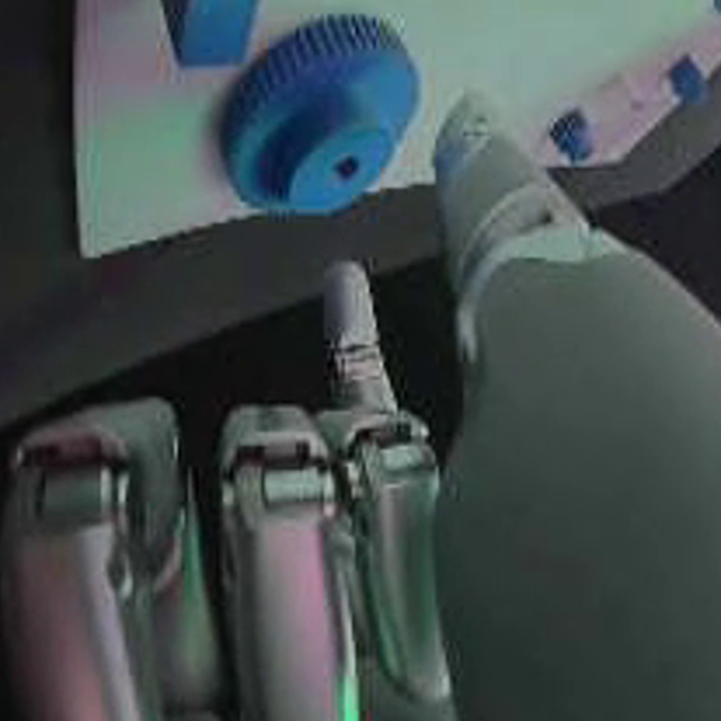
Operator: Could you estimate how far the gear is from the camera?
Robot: 11.7 cm
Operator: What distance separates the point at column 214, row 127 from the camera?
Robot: 12.5 cm
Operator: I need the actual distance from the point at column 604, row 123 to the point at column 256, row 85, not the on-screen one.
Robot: 24.5 cm
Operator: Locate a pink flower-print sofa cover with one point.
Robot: not in view
